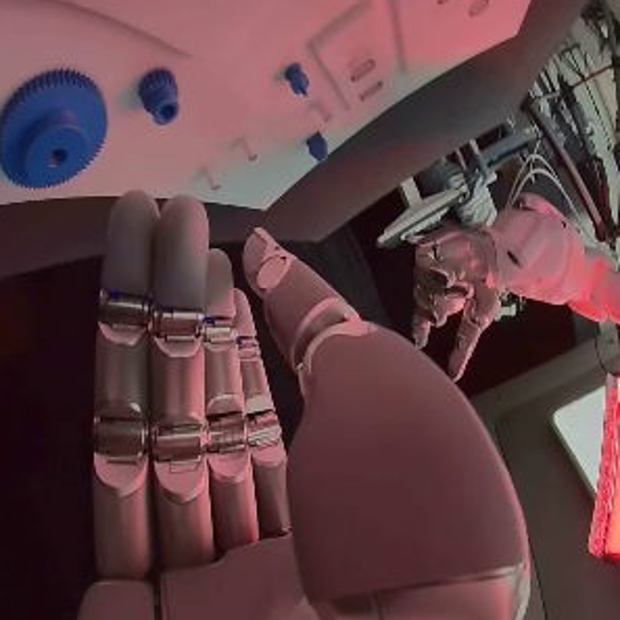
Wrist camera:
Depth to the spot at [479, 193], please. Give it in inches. 53.4
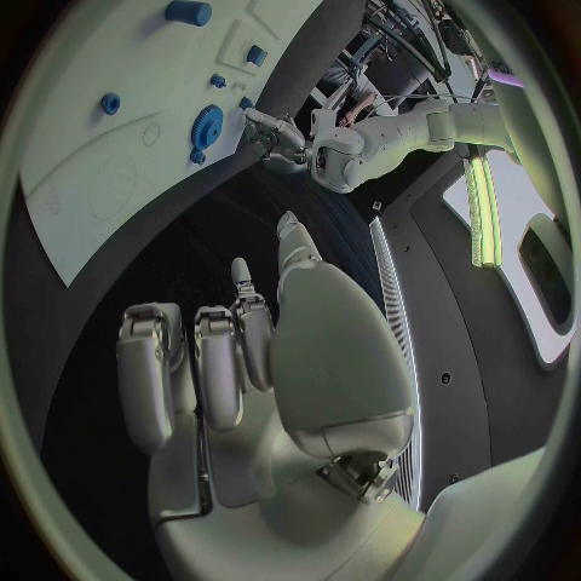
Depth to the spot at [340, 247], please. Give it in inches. 54.5
